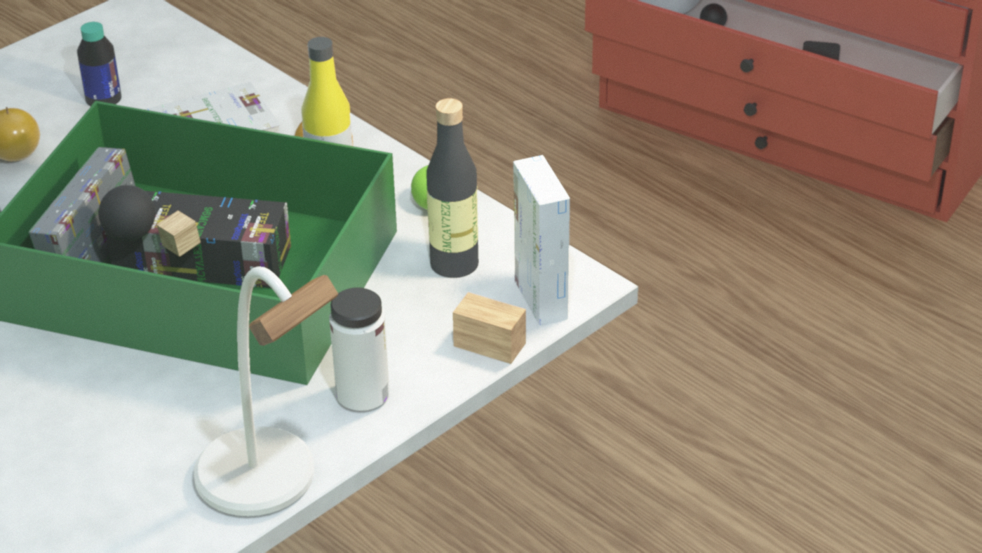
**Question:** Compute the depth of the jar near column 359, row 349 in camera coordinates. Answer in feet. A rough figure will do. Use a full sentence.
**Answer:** The jar near column 359, row 349 sits 7 ft from the camera.

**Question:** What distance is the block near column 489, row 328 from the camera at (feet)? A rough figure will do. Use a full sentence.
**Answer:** The block near column 489, row 328 sits 7 ft from the camera.

